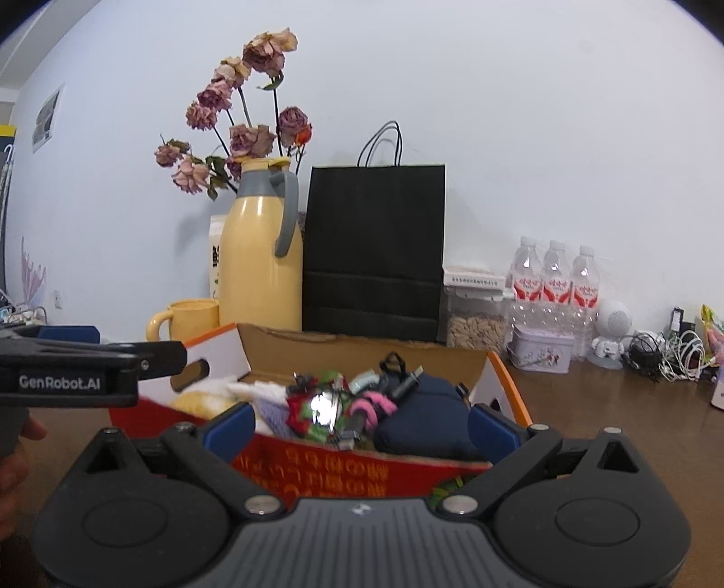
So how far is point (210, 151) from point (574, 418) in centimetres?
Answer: 96.0 centimetres
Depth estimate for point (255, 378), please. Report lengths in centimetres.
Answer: 42.7 centimetres
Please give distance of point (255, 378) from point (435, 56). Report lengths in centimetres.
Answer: 73.8 centimetres
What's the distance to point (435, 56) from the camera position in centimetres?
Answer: 55.0 centimetres
